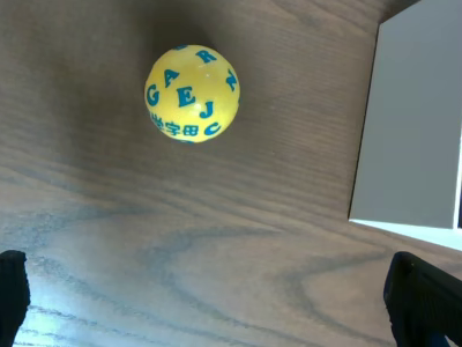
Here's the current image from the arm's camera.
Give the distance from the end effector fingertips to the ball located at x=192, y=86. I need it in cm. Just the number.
15.1

